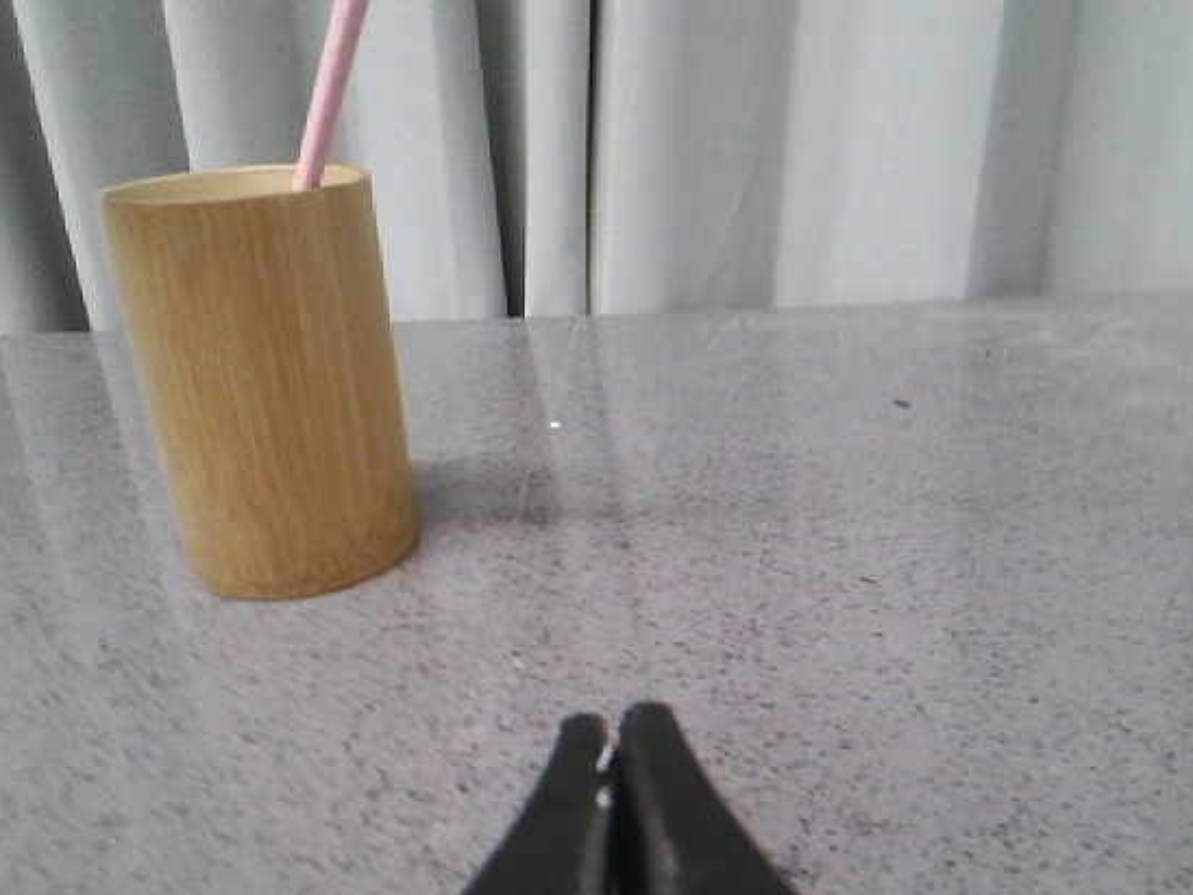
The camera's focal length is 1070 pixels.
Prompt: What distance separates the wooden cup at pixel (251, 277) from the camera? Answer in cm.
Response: About 30.9 cm.

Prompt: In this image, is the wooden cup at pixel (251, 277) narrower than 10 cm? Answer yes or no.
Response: Yes.

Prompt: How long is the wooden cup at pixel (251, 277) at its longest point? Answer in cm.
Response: About 14.6 cm.

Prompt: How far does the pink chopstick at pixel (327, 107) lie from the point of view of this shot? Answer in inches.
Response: About 11.9 in.

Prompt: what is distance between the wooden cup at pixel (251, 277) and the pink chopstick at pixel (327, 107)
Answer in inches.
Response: About 2.1 in.

